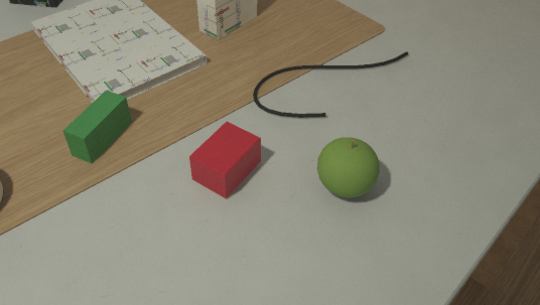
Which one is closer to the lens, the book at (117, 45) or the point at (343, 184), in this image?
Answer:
the point at (343, 184)
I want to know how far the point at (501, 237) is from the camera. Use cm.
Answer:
132cm
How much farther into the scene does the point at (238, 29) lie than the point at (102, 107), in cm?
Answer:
18cm
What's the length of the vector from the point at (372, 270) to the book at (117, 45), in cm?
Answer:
45cm
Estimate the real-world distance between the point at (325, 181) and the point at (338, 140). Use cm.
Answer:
4cm
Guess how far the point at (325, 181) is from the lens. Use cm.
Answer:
51cm
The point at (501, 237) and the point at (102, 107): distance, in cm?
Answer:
110cm
